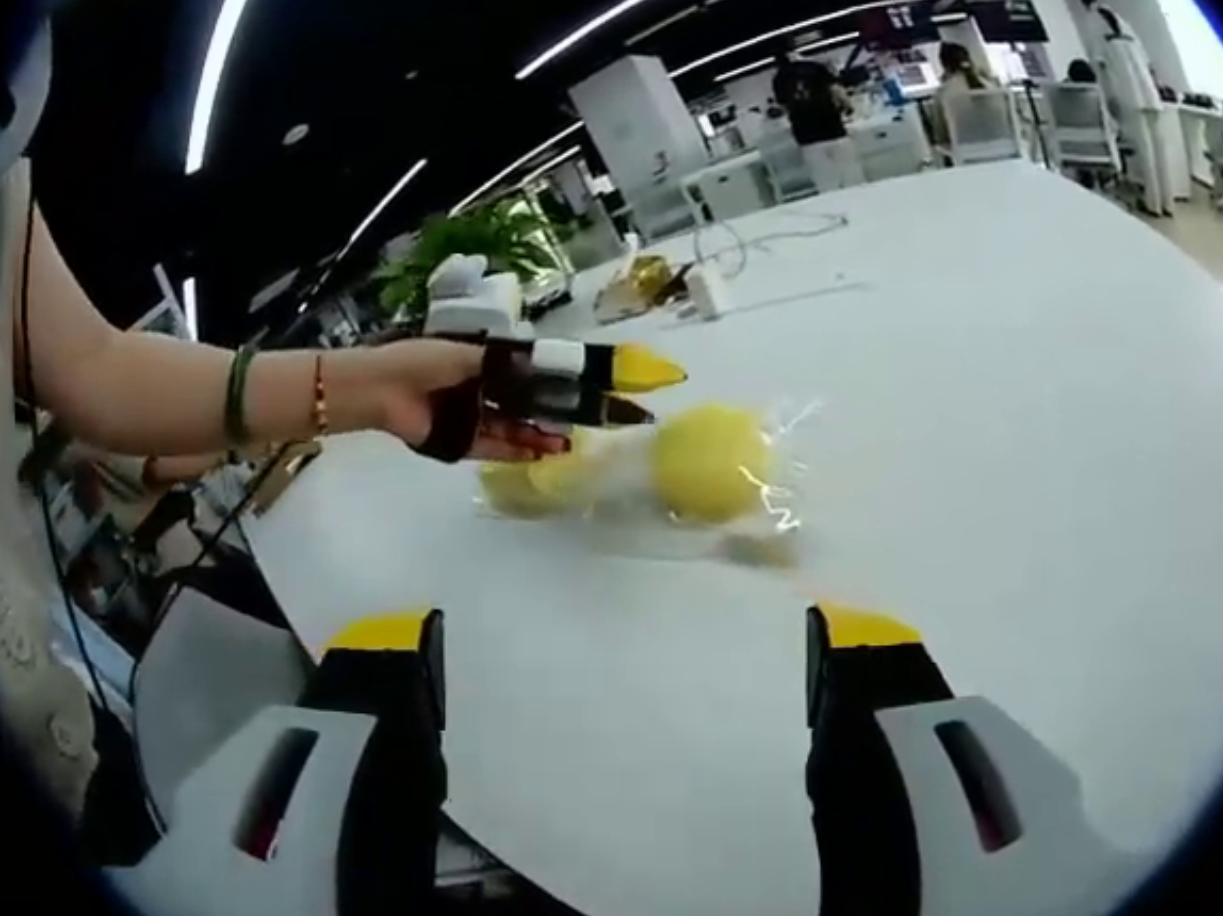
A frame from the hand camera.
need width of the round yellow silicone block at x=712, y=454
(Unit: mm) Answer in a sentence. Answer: The estimated width of the round yellow silicone block at x=712, y=454 is 78 millimeters.
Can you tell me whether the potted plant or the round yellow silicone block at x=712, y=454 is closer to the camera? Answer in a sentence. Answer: Between the potted plant and the round yellow silicone block at x=712, y=454, the one that comes first in depth is the round yellow silicone block.
